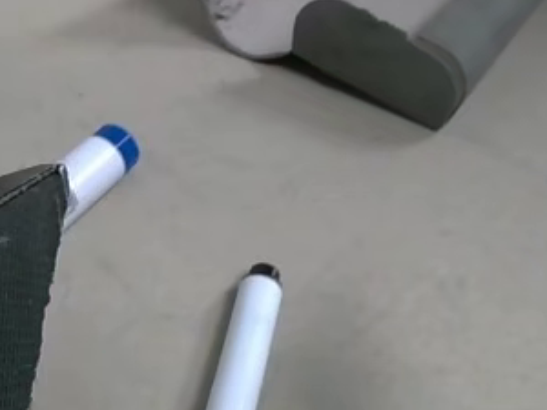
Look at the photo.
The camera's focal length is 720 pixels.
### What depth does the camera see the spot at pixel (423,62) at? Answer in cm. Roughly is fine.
20

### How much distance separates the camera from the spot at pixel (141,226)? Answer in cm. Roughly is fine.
18

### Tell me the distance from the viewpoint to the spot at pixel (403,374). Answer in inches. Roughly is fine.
6

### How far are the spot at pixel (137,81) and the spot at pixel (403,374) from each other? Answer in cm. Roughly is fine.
12

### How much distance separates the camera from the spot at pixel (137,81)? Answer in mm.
224

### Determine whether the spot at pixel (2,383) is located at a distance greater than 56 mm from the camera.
Yes.

